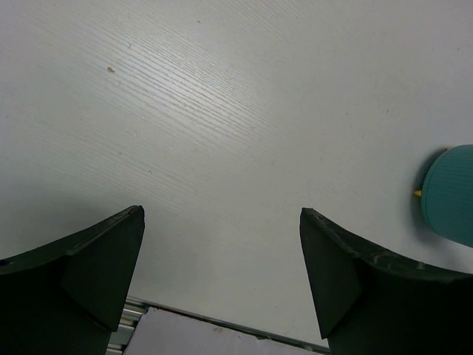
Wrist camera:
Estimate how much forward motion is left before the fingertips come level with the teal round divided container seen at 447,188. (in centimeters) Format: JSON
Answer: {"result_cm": 15.7}
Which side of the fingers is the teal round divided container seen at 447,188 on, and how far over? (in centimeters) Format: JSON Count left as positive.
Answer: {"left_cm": -29.5}
